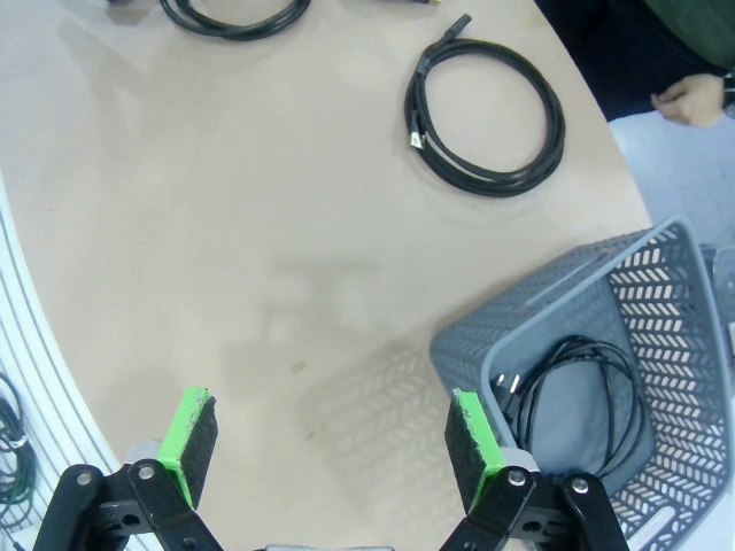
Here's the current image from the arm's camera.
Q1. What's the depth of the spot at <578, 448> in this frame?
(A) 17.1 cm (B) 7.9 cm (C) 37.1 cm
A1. (C) 37.1 cm

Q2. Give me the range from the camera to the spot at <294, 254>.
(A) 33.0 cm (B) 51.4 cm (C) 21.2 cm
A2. (A) 33.0 cm

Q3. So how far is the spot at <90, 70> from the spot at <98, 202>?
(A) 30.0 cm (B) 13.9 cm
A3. (B) 13.9 cm

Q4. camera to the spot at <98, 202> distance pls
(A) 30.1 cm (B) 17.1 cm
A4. (A) 30.1 cm

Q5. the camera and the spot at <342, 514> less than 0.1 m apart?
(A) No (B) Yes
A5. (A) No

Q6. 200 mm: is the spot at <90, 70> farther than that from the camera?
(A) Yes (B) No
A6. (A) Yes

